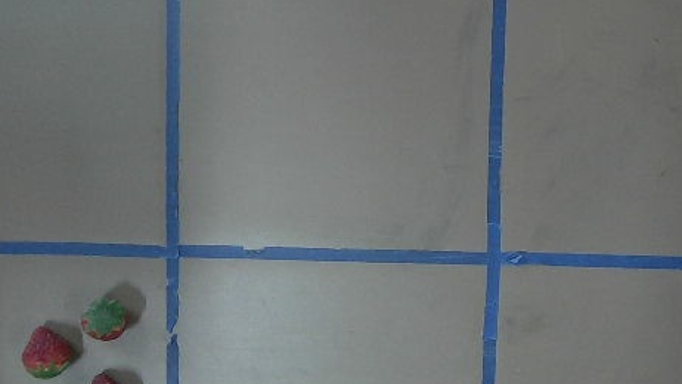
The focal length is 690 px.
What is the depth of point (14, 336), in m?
0.532
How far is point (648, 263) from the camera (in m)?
0.515
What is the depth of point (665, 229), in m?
0.513
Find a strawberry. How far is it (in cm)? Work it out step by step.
Location: (47, 355)
Edge pixels: (33, 375), (60, 335)
Span in pixels = √((60 − 33)² + (375 − 335)²) = 48 px
Actual span ≈ 3.4 cm
Depth = focal length × actual span / span in pixels = 690 × 3.4 / 48 = 48.9 cm
